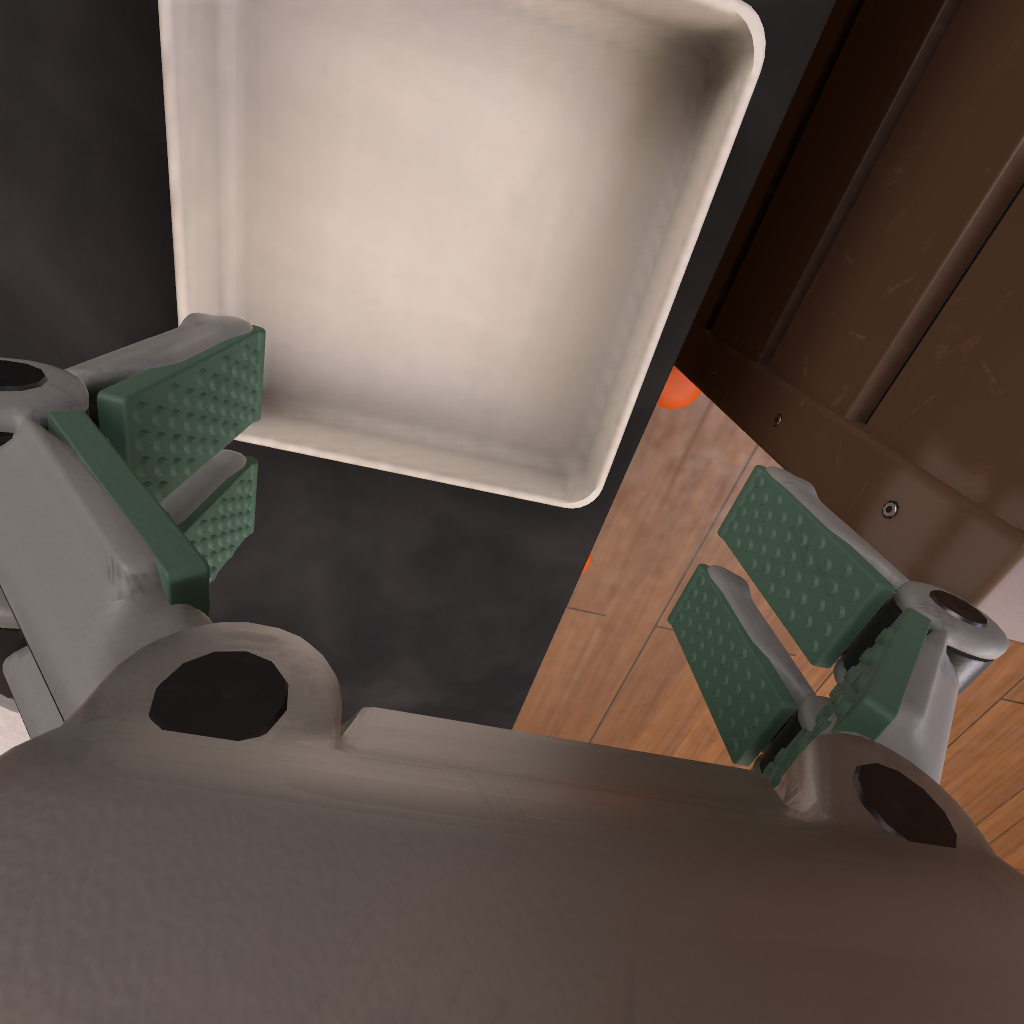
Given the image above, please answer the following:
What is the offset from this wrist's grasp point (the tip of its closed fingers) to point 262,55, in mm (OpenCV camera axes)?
(-61, -113, 6)

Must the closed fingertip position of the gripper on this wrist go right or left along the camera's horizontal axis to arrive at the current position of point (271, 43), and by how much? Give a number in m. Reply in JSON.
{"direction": "left", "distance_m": 0.058}

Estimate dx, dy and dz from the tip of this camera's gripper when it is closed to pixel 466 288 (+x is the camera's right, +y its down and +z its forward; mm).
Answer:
(-11, -66, 36)

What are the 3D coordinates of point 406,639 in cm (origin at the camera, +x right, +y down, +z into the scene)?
(-4.8, 5.8, 24.3)

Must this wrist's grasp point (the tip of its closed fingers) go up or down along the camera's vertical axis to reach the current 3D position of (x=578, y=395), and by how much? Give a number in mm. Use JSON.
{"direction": "up", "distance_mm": 37}

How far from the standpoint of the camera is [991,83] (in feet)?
0.556

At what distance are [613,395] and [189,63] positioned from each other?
13.5 centimetres

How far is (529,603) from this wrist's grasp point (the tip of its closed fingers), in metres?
0.114

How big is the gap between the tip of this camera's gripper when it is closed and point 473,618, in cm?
12.1

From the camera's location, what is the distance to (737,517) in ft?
0.423

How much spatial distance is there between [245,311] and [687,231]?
13.2 cm

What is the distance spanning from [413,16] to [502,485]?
12.4 cm

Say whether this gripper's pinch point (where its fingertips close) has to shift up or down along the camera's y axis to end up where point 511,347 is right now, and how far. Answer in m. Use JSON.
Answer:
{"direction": "up", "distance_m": 0.050}

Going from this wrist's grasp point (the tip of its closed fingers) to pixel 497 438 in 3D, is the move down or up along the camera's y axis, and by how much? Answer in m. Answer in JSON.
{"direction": "up", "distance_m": 0.023}

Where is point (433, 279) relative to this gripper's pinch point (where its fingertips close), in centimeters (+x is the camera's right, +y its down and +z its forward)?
(-2.1, -6.8, 3.4)

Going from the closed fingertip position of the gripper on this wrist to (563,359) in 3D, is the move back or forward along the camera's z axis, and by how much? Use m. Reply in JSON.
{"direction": "forward", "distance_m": 0.048}

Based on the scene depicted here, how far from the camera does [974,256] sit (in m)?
0.171

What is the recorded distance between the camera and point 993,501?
0.139 meters

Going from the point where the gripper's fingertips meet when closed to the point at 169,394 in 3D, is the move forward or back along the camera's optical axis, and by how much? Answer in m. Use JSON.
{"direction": "back", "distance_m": 0.051}

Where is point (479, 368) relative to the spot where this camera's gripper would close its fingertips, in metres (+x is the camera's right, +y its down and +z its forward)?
(-0.008, -0.044, 0.048)
